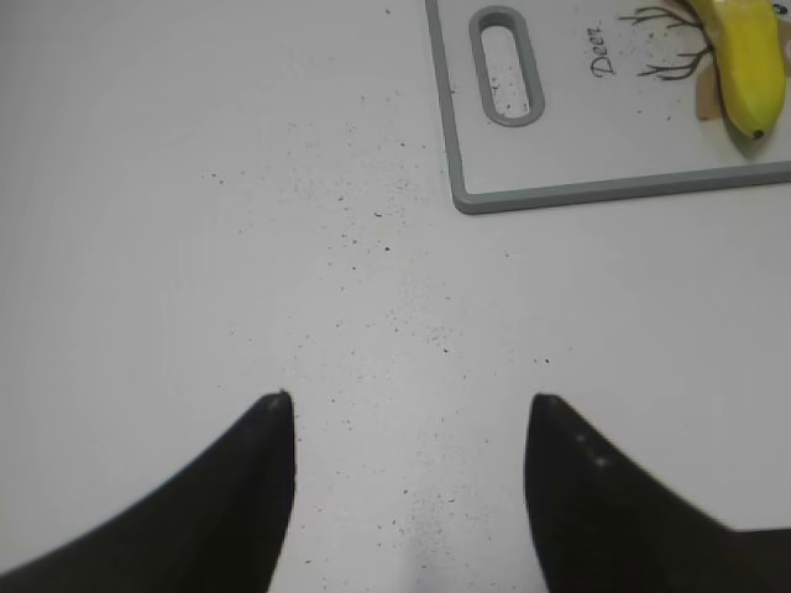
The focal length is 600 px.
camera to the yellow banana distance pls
~37.2 cm
